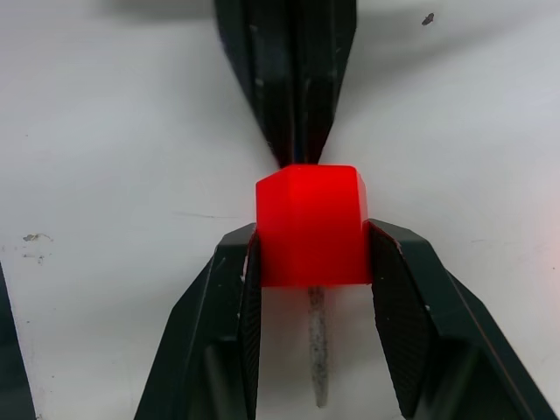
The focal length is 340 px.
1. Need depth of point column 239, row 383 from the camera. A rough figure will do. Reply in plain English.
It's about 6 cm away.
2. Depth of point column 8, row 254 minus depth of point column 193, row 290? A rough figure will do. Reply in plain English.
Roughly 3 cm.
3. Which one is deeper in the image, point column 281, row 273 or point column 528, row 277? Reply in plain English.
It's point column 528, row 277.
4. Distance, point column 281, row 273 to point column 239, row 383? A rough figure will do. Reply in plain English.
Around 3 cm.
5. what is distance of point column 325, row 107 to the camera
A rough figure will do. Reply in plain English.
The camera is 9 cm from point column 325, row 107.
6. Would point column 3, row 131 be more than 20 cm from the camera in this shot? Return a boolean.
false
